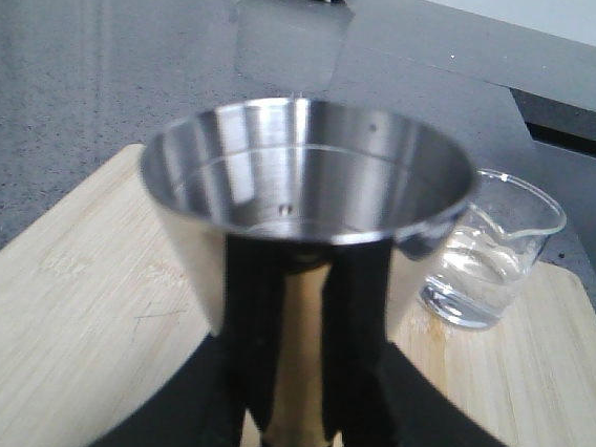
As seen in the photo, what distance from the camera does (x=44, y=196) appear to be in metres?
0.286

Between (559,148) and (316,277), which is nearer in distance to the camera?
(316,277)

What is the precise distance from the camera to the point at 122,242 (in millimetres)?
243

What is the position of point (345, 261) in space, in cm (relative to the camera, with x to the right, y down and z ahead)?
(0.6, 0.5, 6.1)

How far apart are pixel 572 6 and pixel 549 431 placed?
1238 millimetres

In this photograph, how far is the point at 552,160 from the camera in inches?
29.22

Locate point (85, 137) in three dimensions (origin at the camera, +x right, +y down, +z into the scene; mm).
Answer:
(-143, -58, 347)

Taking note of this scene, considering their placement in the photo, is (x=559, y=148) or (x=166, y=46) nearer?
(x=166, y=46)

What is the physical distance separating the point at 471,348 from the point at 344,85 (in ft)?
1.269

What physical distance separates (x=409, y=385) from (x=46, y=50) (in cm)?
47.6

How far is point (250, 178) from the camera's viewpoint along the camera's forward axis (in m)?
0.106

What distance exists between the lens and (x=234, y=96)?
0.466 meters

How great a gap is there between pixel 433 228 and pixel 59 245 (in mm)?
206

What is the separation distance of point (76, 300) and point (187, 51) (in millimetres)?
392

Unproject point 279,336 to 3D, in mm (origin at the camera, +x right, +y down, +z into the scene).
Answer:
(-3, 15, 72)

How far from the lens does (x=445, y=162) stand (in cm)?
8.8

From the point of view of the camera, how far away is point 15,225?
262mm

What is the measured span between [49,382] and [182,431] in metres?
0.129

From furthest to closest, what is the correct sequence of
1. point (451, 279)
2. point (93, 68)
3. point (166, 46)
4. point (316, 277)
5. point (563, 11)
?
point (563, 11) → point (166, 46) → point (93, 68) → point (451, 279) → point (316, 277)

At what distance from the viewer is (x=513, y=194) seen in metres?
0.247

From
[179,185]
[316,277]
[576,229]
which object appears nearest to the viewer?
[316,277]

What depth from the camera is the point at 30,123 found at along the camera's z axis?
1.141ft

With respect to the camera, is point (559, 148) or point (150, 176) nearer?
point (150, 176)
